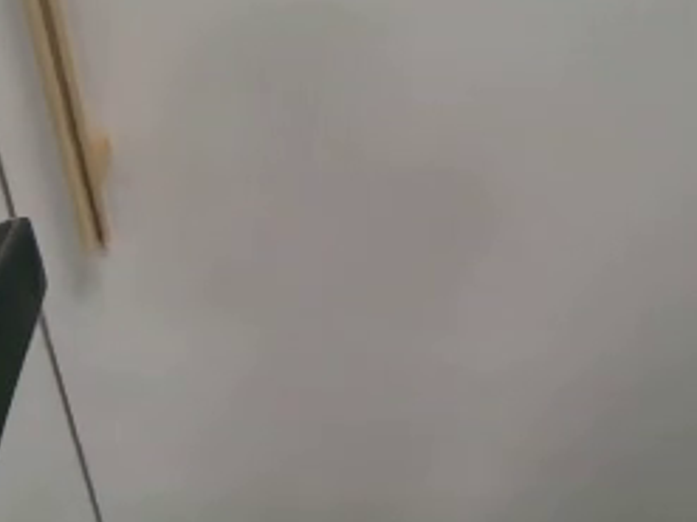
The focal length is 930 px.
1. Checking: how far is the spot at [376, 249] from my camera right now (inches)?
14.1 in.
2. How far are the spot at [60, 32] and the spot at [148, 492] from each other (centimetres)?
25.2 cm.
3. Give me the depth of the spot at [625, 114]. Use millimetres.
321 mm.
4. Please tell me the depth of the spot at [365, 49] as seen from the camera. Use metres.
0.304 m.
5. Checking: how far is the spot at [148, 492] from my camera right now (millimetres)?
455 mm.
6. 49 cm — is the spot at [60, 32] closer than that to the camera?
Yes.
